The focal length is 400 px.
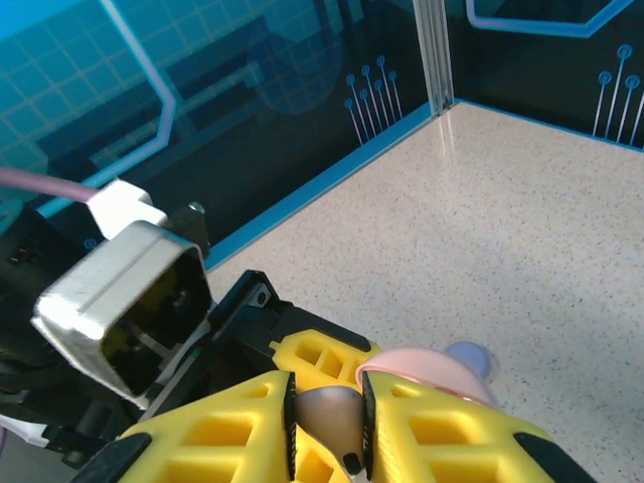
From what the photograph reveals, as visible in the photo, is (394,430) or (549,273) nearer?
(394,430)

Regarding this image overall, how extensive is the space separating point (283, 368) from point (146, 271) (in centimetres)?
6.8

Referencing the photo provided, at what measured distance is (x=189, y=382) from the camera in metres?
0.15

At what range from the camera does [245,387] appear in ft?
0.26

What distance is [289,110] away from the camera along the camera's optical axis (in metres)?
0.71

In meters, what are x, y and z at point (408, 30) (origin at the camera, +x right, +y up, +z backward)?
(0.165, 0.419, -0.763)

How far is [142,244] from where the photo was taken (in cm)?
11.7

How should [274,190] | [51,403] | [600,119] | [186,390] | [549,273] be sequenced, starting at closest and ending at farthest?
[186,390], [51,403], [549,273], [600,119], [274,190]

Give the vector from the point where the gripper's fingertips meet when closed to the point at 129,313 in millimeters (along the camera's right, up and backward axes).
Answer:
(-54, 16, -13)

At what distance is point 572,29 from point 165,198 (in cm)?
68.4

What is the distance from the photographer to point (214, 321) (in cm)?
17.6

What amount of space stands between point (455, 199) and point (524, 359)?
0.28m

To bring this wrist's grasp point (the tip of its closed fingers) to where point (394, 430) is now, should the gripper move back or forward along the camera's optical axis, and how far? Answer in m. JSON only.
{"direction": "back", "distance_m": 0.030}

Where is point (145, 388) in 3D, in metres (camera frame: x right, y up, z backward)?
(-0.057, -0.046, -0.126)

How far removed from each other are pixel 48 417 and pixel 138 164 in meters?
0.47

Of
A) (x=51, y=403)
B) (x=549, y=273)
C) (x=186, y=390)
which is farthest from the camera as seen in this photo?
(x=549, y=273)

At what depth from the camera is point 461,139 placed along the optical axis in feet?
2.37

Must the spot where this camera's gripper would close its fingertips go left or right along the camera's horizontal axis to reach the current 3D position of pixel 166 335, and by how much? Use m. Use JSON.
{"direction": "left", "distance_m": 0.052}

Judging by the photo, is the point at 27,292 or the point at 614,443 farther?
the point at 614,443

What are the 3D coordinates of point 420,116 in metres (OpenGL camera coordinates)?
(0.207, 0.277, -0.842)

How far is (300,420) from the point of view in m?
0.09

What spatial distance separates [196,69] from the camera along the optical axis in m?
0.60

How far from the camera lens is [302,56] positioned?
0.68 metres

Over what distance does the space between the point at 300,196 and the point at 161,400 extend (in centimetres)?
64.3

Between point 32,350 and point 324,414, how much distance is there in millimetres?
177

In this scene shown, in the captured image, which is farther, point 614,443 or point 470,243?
point 470,243

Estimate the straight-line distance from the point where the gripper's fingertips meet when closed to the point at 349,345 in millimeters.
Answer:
65
